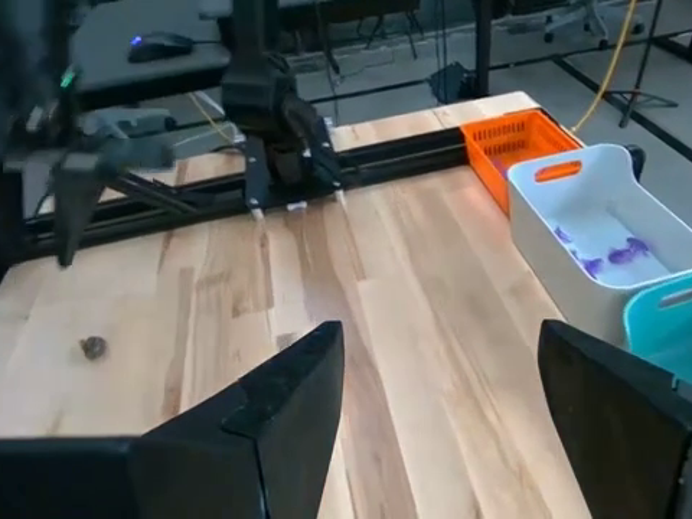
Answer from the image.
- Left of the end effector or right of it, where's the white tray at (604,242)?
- Right, as far as I can tell.
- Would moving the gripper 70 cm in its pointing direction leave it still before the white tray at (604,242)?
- nope
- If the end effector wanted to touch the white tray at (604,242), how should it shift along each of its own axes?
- The gripper should go 20.6 cm to the right, 10.5 cm down and 38.3 cm forward.
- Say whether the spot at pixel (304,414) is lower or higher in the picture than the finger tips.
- The spot at pixel (304,414) is lower in the picture.
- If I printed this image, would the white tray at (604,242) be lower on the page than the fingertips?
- Nope.
